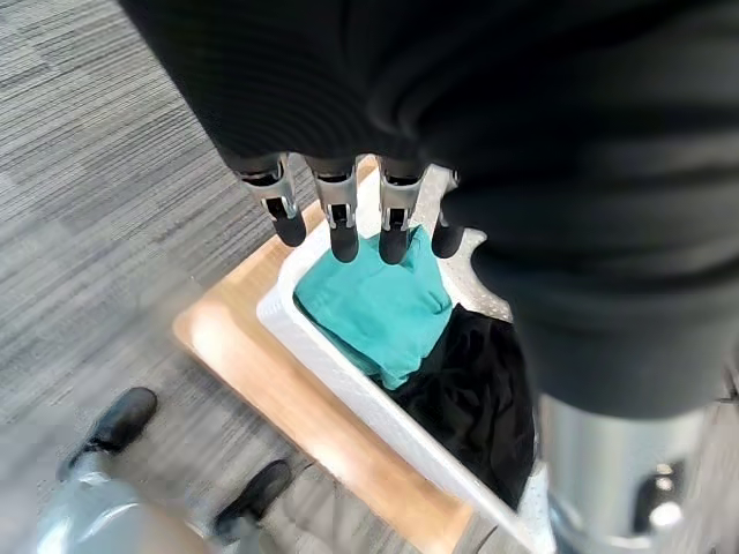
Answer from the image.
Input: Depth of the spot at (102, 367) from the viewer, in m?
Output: Maybe 0.601 m.
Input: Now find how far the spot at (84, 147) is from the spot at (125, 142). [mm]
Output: Straight line: 62 mm.
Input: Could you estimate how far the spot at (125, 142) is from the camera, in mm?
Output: Roughly 652 mm from the viewpoint.
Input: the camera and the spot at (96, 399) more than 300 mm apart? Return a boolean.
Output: true
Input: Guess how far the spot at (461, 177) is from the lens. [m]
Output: The depth is 0.065 m.
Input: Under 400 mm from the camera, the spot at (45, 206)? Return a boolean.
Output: false
